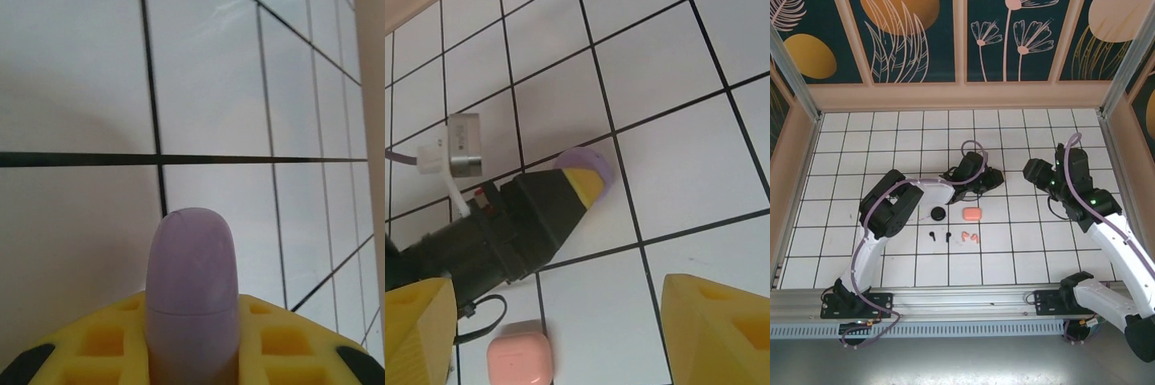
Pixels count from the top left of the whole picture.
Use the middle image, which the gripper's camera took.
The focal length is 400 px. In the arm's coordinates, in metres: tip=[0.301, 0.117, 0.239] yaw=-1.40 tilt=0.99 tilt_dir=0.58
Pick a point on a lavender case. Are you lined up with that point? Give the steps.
Lavender case: at (588, 163)
Spot straight below the gripper: (731, 309)
Gap right in the picture ~ -0.081 m
Gap up in the picture ~ 0.111 m
Picture right, in the arm's axes = (cos(yaw), sin(yaw)) = (cos(-1.40), sin(-1.40)) = (0.170, -0.985)
Picture up, in the arm's axes = (-sin(yaw), cos(yaw)) = (0.985, 0.170)
Move = gap right * picture right + gap up * picture up = -0.081 * (0.170, -0.985) + 0.111 * (0.985, 0.170) = (0.096, 0.099) m
New position = tip + move = (0.301, 0.117) + (0.096, 0.099) = (0.397, 0.216) m
Length of the move = sqrt(0.096**2 + 0.099**2) = 0.138 m
Lined up (within 0.02 m)? 0.138 >= 0.02, so no
